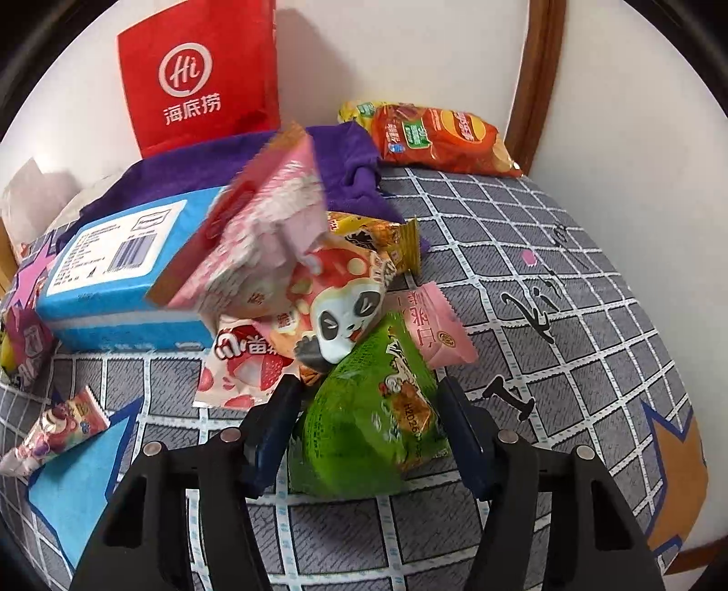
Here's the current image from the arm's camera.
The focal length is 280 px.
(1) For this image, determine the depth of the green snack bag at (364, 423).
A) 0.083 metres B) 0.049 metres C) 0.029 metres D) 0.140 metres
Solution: A
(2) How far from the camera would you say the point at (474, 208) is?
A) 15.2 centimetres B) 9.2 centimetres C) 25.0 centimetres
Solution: C
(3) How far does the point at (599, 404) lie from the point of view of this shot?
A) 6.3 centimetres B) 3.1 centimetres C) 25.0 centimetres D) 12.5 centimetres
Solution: D
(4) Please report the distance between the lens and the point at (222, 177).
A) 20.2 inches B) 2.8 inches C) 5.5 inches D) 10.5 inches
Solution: D
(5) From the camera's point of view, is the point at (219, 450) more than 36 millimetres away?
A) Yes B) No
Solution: A
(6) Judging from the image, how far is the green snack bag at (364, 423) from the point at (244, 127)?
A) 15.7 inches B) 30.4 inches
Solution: A
